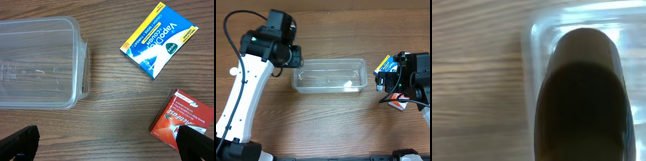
What's farther from the viewpoint: the brown bottle at pixel column 581, row 111 or pixel column 482, row 146?
pixel column 482, row 146

please estimate depth for pixel column 551, row 107
In centimetres, please. Roughly is fine.
approx. 11 centimetres

Can you tell how far pixel column 643, row 156 is from the camera, in centimetres? Roughly is fine.
approx. 34 centimetres

